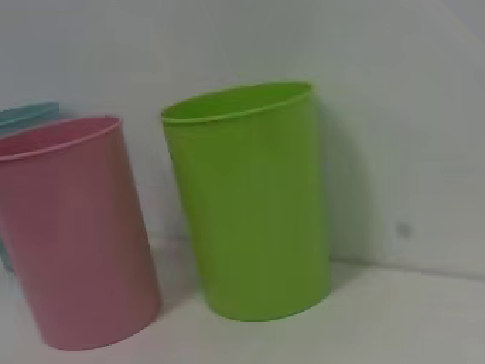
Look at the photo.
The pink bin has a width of 5 inches.
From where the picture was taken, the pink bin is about 21 inches away.
